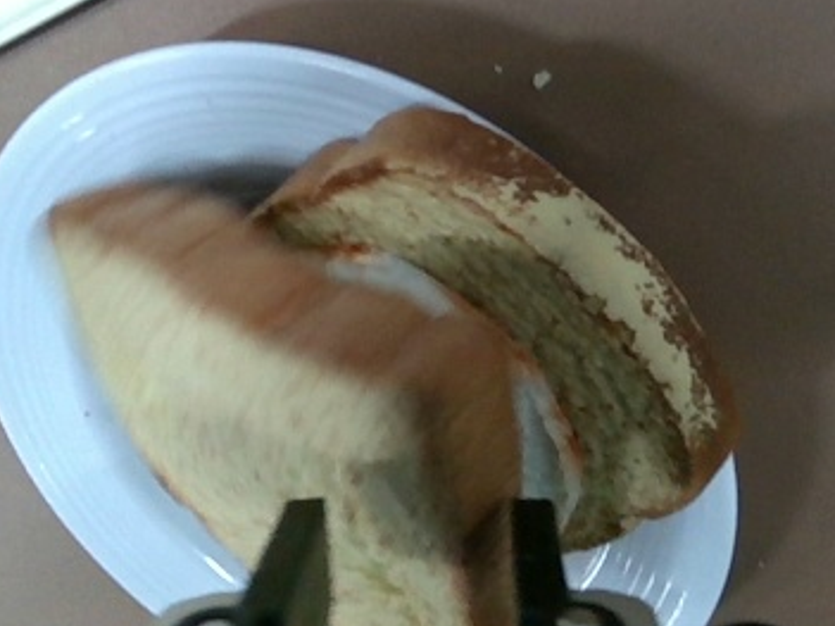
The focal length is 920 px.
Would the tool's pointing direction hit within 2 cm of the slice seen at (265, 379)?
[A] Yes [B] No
[B] No
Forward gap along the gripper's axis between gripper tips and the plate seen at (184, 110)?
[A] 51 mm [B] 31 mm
[A] 51 mm
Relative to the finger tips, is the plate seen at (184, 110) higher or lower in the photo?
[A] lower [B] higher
[B] higher
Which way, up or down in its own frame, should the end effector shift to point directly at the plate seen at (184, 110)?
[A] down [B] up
[B] up
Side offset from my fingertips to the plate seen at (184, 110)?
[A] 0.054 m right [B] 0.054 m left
[B] 0.054 m left
